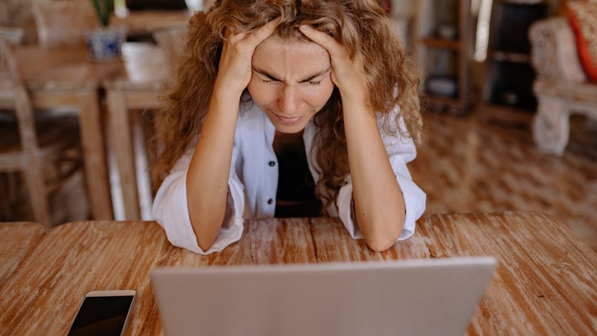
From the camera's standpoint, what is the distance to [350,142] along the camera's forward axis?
90 cm

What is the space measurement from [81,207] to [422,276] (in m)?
2.39

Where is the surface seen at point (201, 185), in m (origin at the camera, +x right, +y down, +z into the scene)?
(-0.18, 0.03, 0.89)

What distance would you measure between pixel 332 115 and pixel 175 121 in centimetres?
35

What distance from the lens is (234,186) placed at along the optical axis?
1.01 metres

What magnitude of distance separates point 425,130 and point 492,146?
2.45 metres

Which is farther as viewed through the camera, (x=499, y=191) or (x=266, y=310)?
(x=499, y=191)

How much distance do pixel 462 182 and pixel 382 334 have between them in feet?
7.69

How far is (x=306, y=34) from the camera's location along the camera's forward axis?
827 mm

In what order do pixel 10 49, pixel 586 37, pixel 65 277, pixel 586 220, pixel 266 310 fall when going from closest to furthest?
pixel 266 310 → pixel 65 277 → pixel 10 49 → pixel 586 220 → pixel 586 37

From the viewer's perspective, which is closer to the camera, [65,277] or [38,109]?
[65,277]

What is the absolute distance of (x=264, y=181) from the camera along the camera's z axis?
1168 millimetres

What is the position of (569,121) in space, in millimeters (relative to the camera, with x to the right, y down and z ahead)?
(2175, -377, 3852)

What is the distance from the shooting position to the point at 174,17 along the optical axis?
2936 millimetres

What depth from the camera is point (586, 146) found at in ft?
10.8

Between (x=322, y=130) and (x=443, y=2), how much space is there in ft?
11.6

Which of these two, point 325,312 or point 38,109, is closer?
point 325,312

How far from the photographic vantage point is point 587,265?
768 mm

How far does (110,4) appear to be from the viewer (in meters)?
2.37

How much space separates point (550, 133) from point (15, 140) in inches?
120

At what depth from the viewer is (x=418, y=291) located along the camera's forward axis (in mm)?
522

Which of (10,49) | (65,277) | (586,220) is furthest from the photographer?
(586,220)

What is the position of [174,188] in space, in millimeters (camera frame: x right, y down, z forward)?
(-235, 39, 909)
